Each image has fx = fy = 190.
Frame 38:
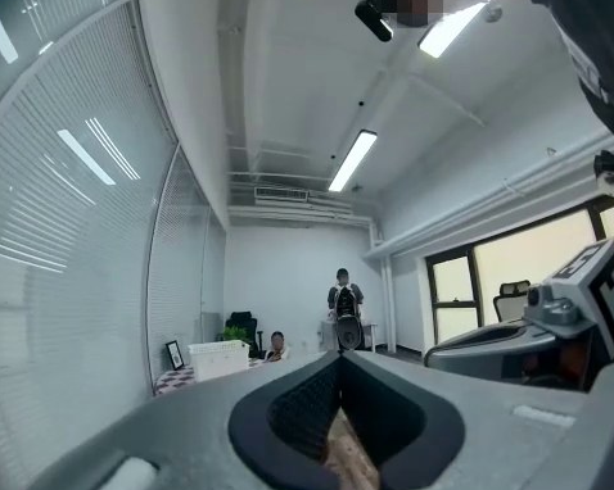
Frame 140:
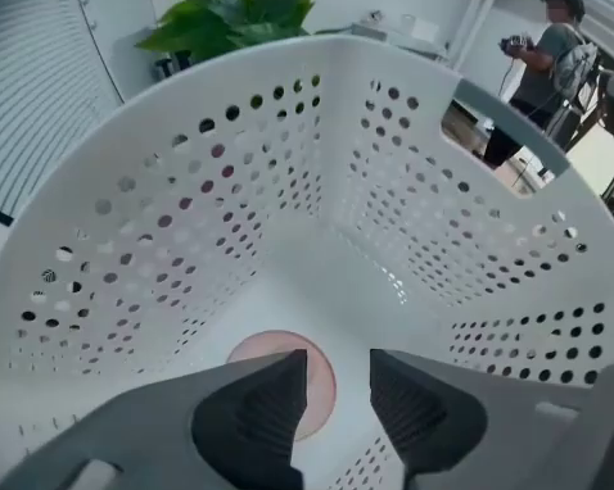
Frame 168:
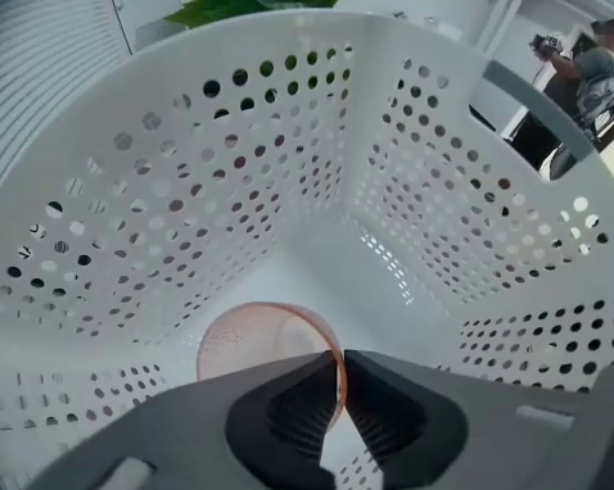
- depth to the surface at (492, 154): 9 centimetres
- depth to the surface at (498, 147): 8 centimetres
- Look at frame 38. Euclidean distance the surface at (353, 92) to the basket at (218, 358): 281 centimetres
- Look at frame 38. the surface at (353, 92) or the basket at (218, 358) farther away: The surface at (353, 92)
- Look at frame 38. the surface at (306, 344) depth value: 332 centimetres
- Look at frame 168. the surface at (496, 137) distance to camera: 8 centimetres
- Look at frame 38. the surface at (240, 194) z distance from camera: 352 centimetres
